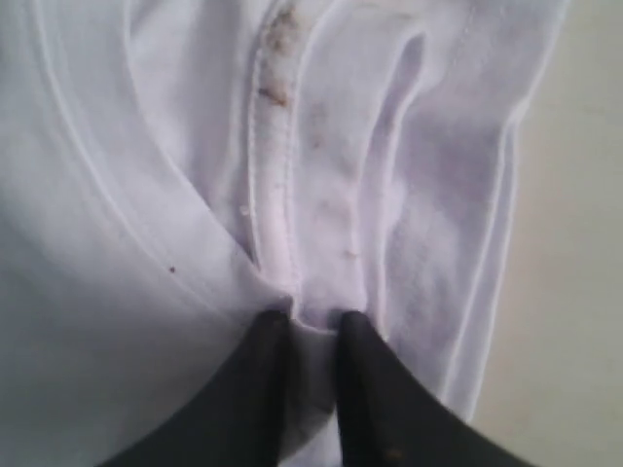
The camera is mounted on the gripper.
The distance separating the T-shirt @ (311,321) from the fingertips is 0.6 inches.
